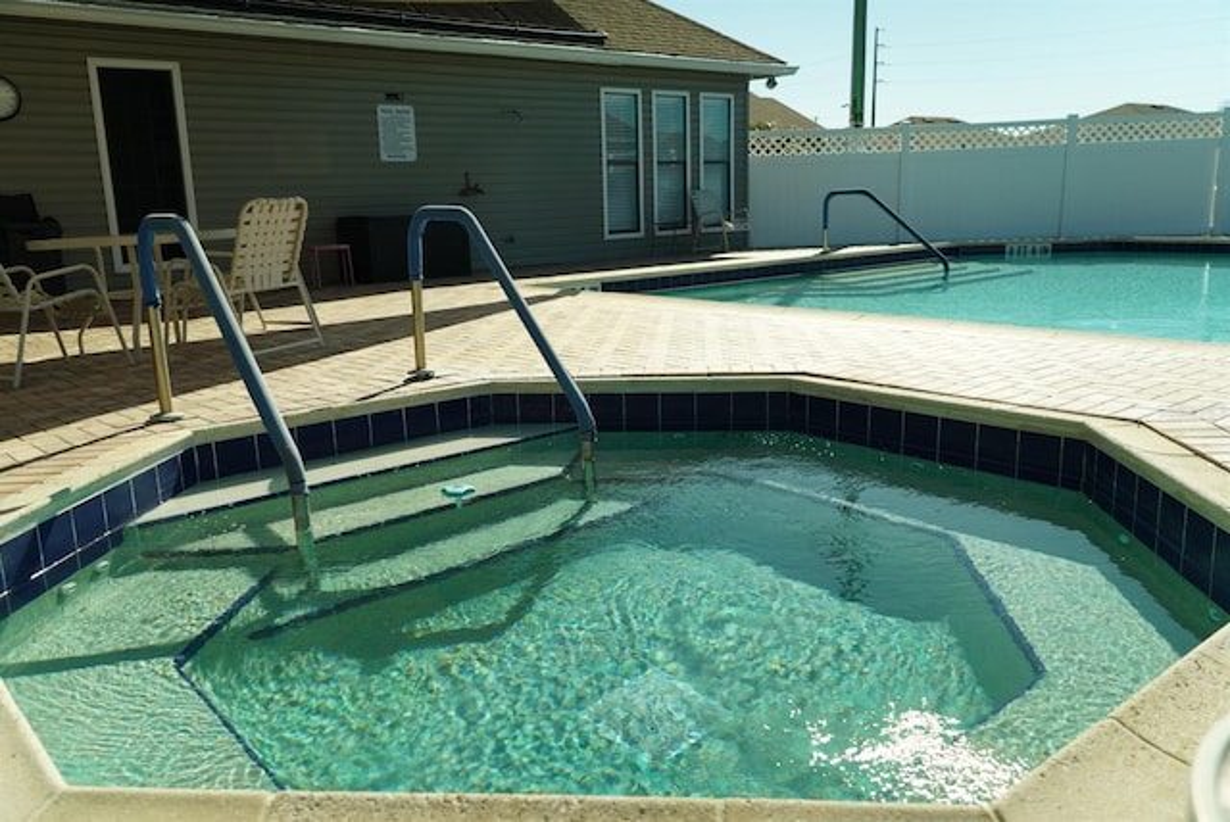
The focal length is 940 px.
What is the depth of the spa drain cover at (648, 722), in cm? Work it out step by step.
Endpoints: (588, 711), (725, 714)
Real span ≈ 33.2 cm
Span in pixels = √((725 - 588)² + (714 - 711)²) = 137 px
Depth = focal length × real span / span in pixels = 940 × 33.2 / 137 = 227.8 cm
